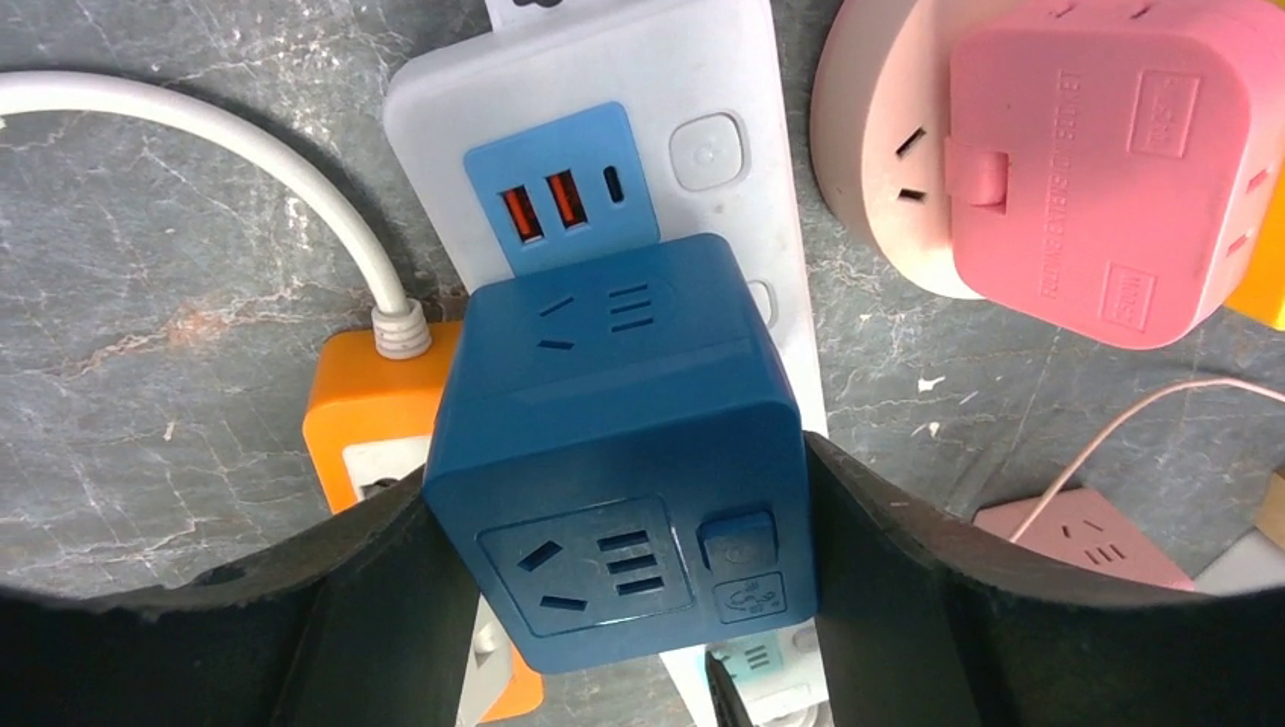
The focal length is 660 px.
Query: Is the blue cube plug less than 0.088 m in width? Return JSON.
Result: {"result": true}
Query: I need the orange socket block seen at x=376, y=394 at the blue cube plug. Do I move it left or right in the picture? Return JSON.
Result: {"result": "right"}
Query: Can you tell whether the orange socket block seen at x=376, y=394 is farther from the camera or closer to it than the blue cube plug? Return JSON.
Result: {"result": "farther"}
